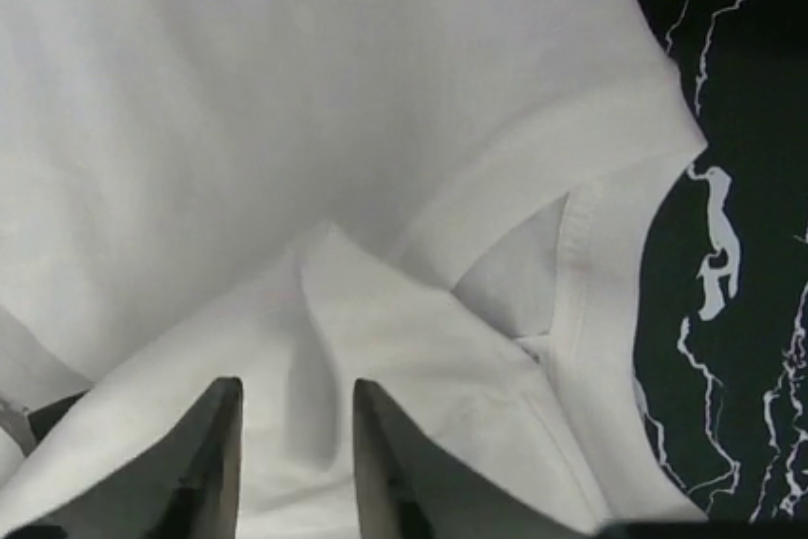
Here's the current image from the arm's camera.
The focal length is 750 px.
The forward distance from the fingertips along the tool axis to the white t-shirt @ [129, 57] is 0.126 metres.
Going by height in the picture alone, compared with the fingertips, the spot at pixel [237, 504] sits lower.
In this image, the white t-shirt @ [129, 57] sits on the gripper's left.
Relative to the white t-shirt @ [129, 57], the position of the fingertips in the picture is lower.
